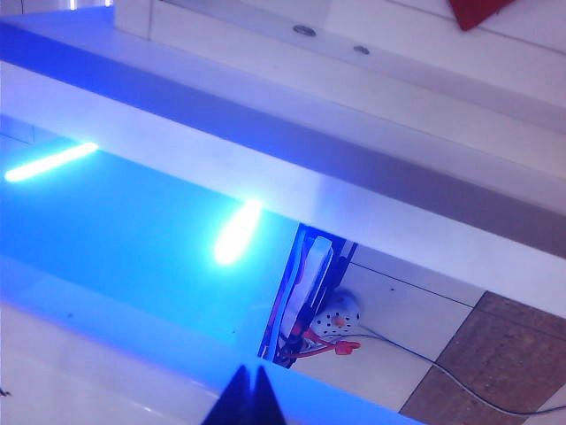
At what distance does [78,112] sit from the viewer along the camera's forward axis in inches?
5.55

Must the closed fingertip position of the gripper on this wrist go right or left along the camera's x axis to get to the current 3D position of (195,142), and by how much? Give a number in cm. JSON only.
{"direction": "left", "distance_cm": 2.2}

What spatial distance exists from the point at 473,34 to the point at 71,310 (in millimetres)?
240

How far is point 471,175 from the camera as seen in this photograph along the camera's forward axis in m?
0.171

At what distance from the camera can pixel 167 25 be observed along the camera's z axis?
0.662 ft

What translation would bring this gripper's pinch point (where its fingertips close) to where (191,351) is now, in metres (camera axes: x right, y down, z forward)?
(-0.031, 0.021, 0.071)

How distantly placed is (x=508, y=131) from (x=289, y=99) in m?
0.118

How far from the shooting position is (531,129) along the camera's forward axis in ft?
0.713

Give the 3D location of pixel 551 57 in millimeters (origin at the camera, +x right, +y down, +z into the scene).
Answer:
(141, -83, 216)

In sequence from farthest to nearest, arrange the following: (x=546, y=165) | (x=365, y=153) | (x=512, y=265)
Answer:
1. (x=546, y=165)
2. (x=365, y=153)
3. (x=512, y=265)

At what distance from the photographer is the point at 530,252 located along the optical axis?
4.95 inches

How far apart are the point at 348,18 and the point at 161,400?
21.4 centimetres

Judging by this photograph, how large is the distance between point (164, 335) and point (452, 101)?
18.6cm

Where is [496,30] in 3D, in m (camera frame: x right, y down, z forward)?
(0.112, -0.097, 0.216)

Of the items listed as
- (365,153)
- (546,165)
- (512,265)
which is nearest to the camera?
(512,265)

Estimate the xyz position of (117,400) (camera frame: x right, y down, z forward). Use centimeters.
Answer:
(-6.9, 7.6, 16.3)

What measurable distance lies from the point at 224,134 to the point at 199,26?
96 millimetres

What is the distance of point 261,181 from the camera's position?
137 millimetres

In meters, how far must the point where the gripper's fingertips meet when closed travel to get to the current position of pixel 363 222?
0.061

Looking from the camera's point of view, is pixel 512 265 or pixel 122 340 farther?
pixel 122 340

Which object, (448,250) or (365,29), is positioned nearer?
(448,250)

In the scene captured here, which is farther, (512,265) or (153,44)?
(153,44)

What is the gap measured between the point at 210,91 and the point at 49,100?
60 mm

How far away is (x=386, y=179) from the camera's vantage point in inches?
5.64

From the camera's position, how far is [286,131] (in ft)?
0.511

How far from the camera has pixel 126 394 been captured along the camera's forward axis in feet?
0.528

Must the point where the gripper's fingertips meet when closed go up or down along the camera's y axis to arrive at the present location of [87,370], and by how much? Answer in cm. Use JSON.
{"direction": "down", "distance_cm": 2.6}
